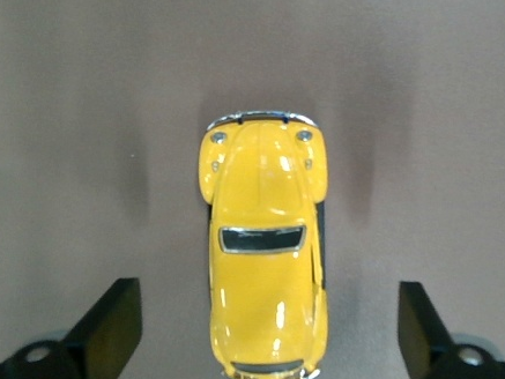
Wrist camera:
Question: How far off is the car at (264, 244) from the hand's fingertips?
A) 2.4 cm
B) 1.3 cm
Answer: A

